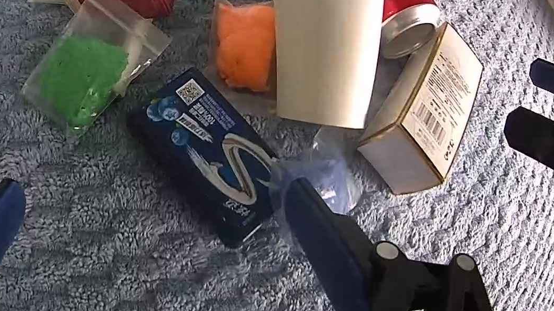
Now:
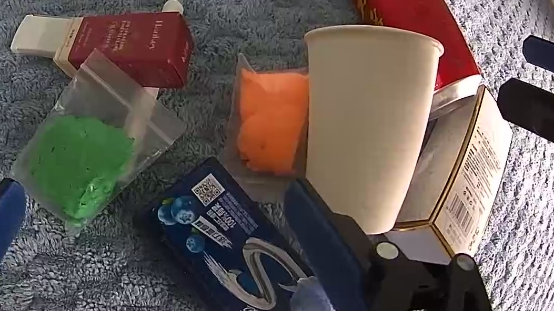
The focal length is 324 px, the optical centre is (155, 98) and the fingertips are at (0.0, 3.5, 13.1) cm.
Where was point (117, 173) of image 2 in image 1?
[113, 80]
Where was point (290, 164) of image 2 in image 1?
[264, 81]
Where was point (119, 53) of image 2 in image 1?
out of view
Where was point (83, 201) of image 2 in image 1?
[83, 105]
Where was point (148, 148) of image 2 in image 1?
[140, 60]
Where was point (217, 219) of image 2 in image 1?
[198, 116]
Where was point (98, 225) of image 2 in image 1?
[95, 133]
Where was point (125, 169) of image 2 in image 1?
[120, 77]
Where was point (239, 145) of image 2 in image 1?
[218, 63]
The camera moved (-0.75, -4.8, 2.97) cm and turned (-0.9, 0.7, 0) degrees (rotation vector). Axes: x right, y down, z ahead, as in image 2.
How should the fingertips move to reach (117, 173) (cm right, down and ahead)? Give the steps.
Same point in image 1: (113, 80)
Lens distortion: small
Corrected for the turn = (113, 80) rotated by (0.9, -0.7, 0) degrees = (109, 75)
Disparity in y = 75 - 173 = -98 px
Pixels from centre = 75 - 98 = -23 px
Depth = (focal length × move down - pixels from centre × move ahead) / disparity = (324 × (-4.8) - (-23) × 2.97) / (-98) = (-1555.2 - (-68.31)) / (-98) = -1486.89 / (-98) = 15.2 cm
Right of the camera = (x - centre x) × depth / focal length = (117 - 155) × 15.2 / 324 = -1.8 cm
Down from the camera = (y - centre y) × depth / focal length = (173 - 98) × 15.2 / 324 = 3.5 cm
From the fingertips = (right, down, depth) - fingertips = (-1.8, 3.5, 15.2) - (0.0, 3.5, 13.1) = (-1.8, 0.0, 2.1) cm
Is that point where the fingertips would close? no
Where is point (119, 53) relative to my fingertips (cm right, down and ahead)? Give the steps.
Same point in image 1: out of view, so can't triangulate
Estimated depth ≈ 15.3 cm
Right of the camera = (x - centre x) × depth / focal length = (119 - 155) × 15.3 / 324 = -1.7 cm
Down from the camera = (y - centre y) × depth / focal length = (53 - 98) × 15.3 / 324 = -2.1 cm
From the fingertips = (right, down, depth) - fingertips = (-1.7, -2.1, 15.3) - (0.0, 3.5, 13.1) = (-1.7, -5.6, 2.2) cm
Is that point where the fingertips would close? no
